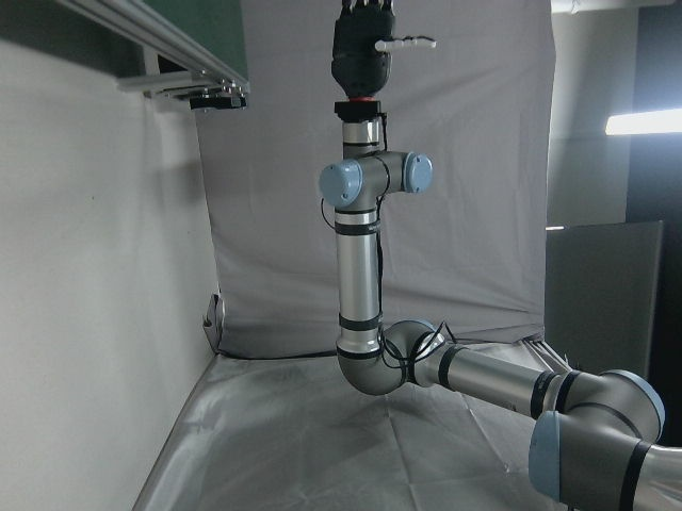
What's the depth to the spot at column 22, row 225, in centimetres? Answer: Somewhere near 57.1 cm.
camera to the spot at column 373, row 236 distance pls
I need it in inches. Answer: Approximately 34.2 in.
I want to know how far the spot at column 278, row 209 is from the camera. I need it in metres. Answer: Around 1.317 m.
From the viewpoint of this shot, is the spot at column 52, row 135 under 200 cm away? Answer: yep
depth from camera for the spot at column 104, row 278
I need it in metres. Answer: About 0.750 m from the camera.
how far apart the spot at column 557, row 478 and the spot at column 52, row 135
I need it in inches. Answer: That's roughly 31.6 in.
